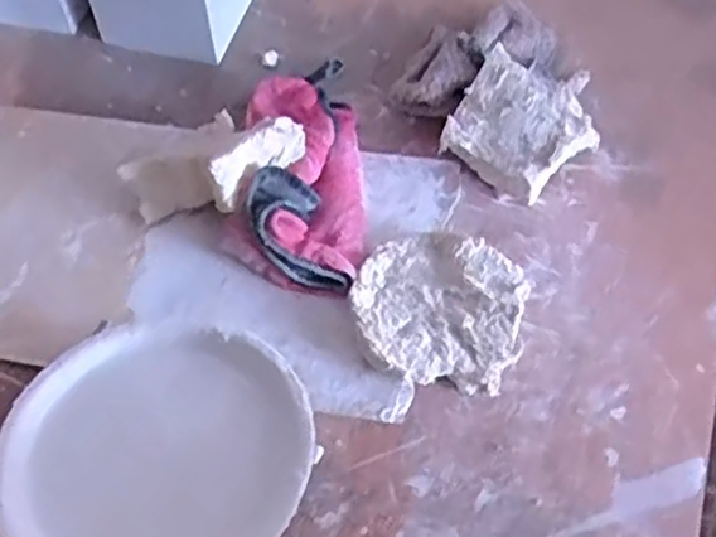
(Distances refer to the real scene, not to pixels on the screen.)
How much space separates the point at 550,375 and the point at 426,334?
0.287 ft

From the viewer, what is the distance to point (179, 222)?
2.059ft

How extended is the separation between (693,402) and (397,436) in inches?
7.72

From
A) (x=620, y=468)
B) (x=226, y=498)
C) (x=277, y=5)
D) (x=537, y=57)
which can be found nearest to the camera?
(x=226, y=498)

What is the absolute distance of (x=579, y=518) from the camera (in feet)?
1.636

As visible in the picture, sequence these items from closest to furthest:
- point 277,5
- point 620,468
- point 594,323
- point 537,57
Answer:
point 620,468 → point 594,323 → point 537,57 → point 277,5

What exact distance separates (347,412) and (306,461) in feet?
0.266

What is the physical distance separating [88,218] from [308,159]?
0.174 meters

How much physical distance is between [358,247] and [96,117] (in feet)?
0.875

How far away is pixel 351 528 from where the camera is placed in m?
0.499

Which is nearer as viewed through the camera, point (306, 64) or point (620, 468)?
point (620, 468)

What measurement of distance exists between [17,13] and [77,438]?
0.461 meters

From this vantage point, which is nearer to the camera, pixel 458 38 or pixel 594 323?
pixel 594 323

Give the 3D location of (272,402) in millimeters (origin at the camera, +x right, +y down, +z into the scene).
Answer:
(-50, 79, 488)

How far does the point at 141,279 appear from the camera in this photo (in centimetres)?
60.4

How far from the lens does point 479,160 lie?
2.093 feet

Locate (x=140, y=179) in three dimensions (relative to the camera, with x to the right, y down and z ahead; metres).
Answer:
(-0.161, -0.066, 0.619)

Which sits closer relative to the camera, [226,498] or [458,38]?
[226,498]

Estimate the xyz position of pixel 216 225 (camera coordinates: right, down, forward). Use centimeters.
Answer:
(-10.5, -3.2, 61.6)

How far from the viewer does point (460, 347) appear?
55.3 centimetres

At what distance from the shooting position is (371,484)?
1.693ft

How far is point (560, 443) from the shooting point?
20.77 inches

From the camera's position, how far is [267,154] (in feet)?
1.996
